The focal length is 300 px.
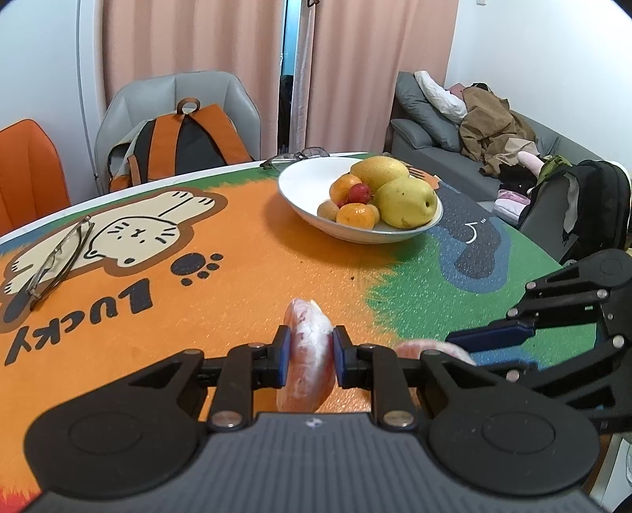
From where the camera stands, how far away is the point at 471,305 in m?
0.258

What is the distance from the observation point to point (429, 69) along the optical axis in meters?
1.872

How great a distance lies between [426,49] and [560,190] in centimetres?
177.2

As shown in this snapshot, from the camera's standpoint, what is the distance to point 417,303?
255 mm

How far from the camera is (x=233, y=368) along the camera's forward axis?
0.087 meters

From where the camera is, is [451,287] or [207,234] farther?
[207,234]

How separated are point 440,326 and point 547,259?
27.0 centimetres

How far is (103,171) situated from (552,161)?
1660mm

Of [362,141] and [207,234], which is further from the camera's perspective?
[362,141]

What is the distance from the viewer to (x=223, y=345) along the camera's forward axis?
0.205m

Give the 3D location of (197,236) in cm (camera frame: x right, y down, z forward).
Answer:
(-12.6, -3.0, 30.5)

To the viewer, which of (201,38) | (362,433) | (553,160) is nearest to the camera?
(362,433)

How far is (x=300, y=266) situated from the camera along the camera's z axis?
281mm

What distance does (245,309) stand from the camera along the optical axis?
234 millimetres

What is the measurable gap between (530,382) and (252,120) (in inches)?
31.38

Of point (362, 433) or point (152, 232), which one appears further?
point (152, 232)

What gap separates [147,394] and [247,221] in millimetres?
289

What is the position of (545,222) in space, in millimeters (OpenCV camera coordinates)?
(790, -138, 758)

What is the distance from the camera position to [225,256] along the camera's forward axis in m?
0.283

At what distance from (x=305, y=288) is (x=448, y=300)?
138 mm

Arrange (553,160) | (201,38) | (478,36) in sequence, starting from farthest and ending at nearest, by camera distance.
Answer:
(478,36) > (201,38) > (553,160)

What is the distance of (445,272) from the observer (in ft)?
0.964

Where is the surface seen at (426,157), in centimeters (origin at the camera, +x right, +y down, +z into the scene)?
(75.7, -70.6, 176.6)
